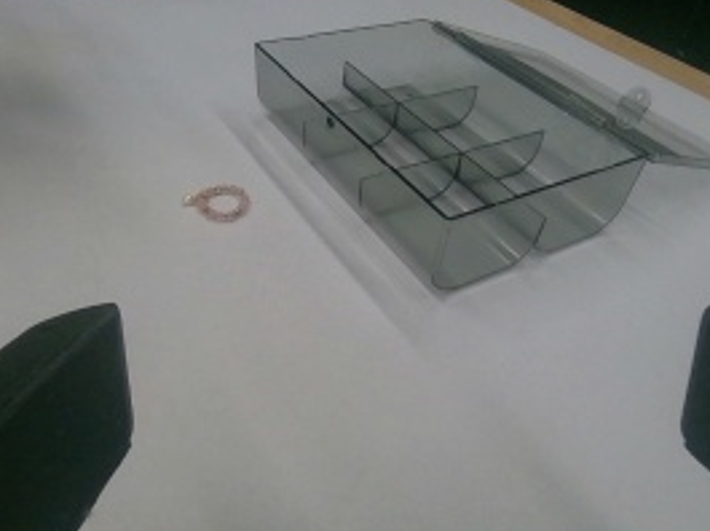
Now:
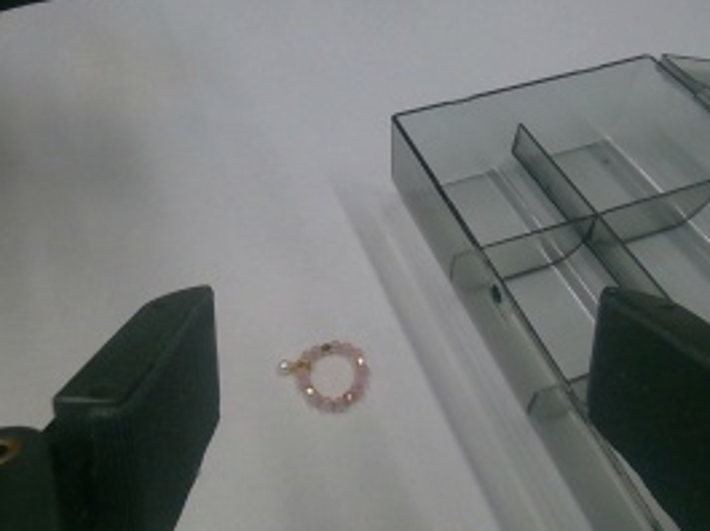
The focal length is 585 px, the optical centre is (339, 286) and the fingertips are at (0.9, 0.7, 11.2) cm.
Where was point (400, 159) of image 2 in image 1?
[263, 72]
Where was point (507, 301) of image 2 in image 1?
[338, 124]
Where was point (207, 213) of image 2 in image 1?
[120, 125]
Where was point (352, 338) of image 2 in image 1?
[236, 183]
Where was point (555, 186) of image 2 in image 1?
[373, 95]
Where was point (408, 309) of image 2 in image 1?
[275, 170]
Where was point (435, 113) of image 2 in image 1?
[287, 44]
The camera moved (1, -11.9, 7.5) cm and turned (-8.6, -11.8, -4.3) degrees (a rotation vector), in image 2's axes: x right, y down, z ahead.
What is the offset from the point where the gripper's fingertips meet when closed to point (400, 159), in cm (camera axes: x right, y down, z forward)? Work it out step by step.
In image 1: (263, 72)
Lens distortion: small
Without the rotation = (263, 72) rotated by (8.6, 11.8, 4.3) degrees = (404, -34)
Disparity in y = -34 - 159 = -193 px
Pixels from centre = -34 - 286 = -320 px
Depth = (focal length * move down - pixels from centre * move ahead) / disparity = (585 * (-11.9) - (-320) * 7.5) / (-193) = (-6961.5 - (-2400)) / (-193) = -4561.5 / (-193) = 23.6 cm
Right of the camera = (x - centre x) * depth / focal length = (400 - 339) * 23.6 / 585 = 2.5 cm
Down from the camera = (y - centre y) * depth / focal length = (159 - 286) * 23.6 / 585 = -5.1 cm
Offset = (right, down, depth) - fingertips = (2.5, -5.1, 23.6) - (0.9, 0.7, 11.2) = (1.6, -5.8, 12.4) cm
Between the fingers? no
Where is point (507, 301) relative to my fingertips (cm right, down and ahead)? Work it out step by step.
In image 1: (338, 124)
Lens distortion: small
Without the rotation = (338, 124) rotated by (8.6, 11.8, 4.3) degrees = (481, 24)
Disparity in y = 24 - 301 = -277 px
Pixels from centre = 24 - 286 = -262 px
Depth = (focal length * move down - pixels from centre * move ahead) / disparity = (585 * (-11.9) - (-262) * 7.5) / (-277) = (-6961.5 - (-1965)) / (-277) = -4996.5 / (-277) = 18.0 cm
Right of the camera = (x - centre x) * depth / focal length = (507 - 339) * 18.0 / 585 = 5.2 cm
Down from the camera = (y - centre y) * depth / focal length = (301 - 286) * 18.0 / 585 = 0.5 cm
Offset = (right, down, depth) - fingertips = (5.2, 0.5, 18.0) - (0.9, 0.7, 11.2) = (4.3, -0.2, 6.8) cm
Between the fingers? no
